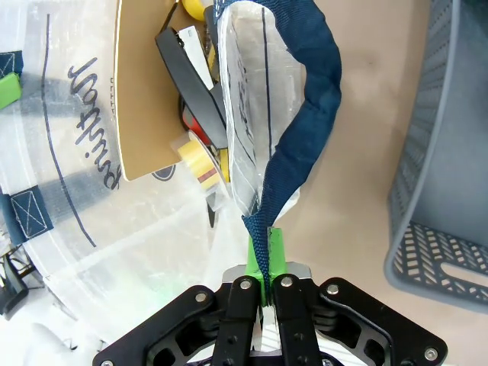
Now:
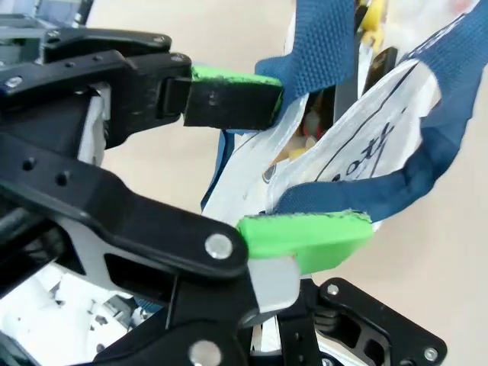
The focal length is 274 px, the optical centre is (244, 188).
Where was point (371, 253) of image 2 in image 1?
[307, 219]
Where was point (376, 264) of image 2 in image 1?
[318, 229]
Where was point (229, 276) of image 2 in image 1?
on the gripper
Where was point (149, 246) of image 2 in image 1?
on the gripper
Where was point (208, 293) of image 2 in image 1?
on the gripper
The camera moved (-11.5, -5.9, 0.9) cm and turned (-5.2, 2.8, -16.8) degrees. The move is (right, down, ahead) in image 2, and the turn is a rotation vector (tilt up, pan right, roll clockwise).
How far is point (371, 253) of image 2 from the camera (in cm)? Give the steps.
Same point in image 1: (307, 219)
Lens distortion: too large to triangulate
Depth ≈ 32.7 cm
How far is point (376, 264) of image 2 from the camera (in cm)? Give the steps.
Same point in image 1: (318, 229)
Lens distortion: too large to triangulate
Depth ≈ 32.7 cm
